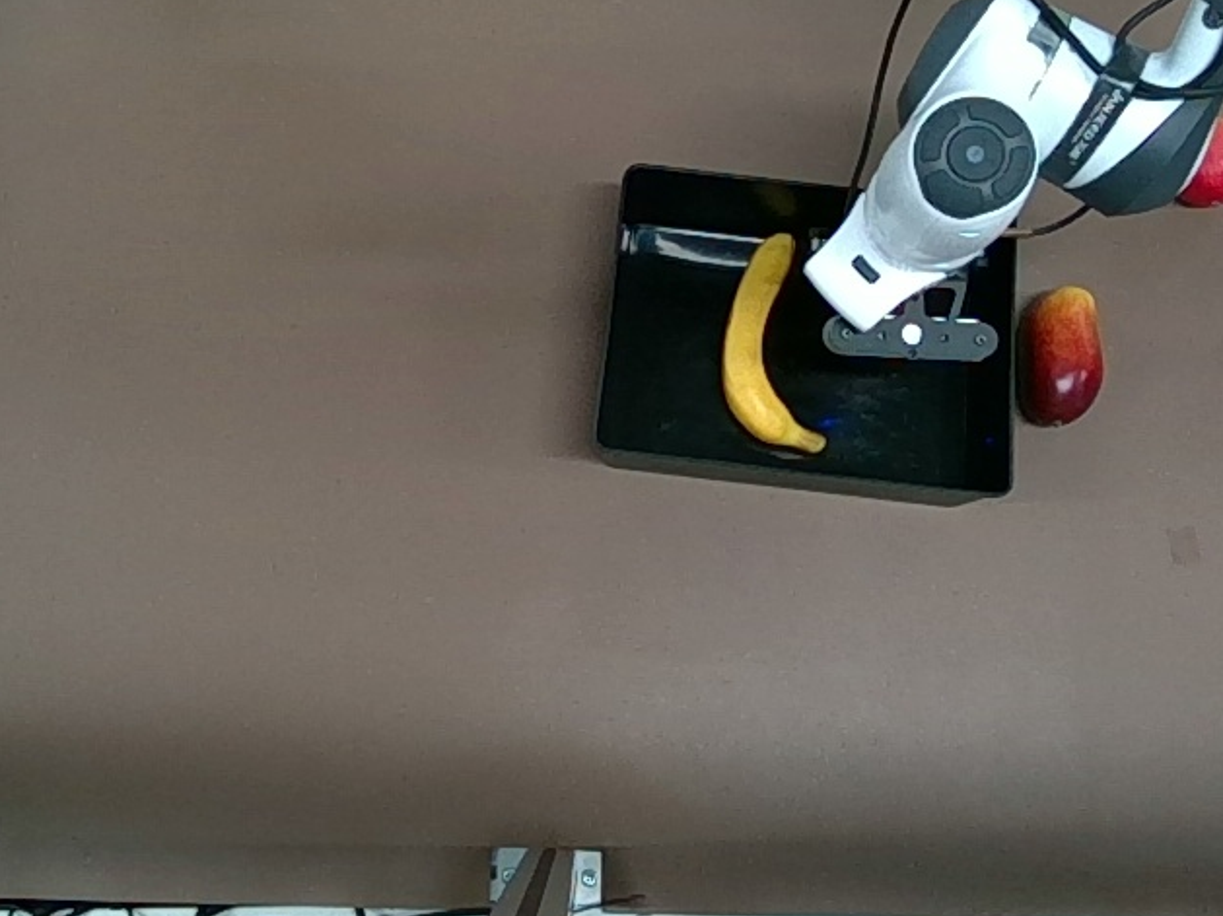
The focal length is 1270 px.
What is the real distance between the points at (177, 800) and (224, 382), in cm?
33.5
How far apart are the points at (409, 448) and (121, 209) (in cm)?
34.7
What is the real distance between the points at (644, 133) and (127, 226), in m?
0.474
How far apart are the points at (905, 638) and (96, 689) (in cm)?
64.6
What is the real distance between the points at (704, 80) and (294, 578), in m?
0.575
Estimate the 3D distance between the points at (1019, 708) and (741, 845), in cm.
24.5
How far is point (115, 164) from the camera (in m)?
1.154
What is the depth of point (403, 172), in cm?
115.4
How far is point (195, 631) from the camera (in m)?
1.023
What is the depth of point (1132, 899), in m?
0.958
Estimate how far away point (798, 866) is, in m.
0.965
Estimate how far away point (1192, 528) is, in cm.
104.9
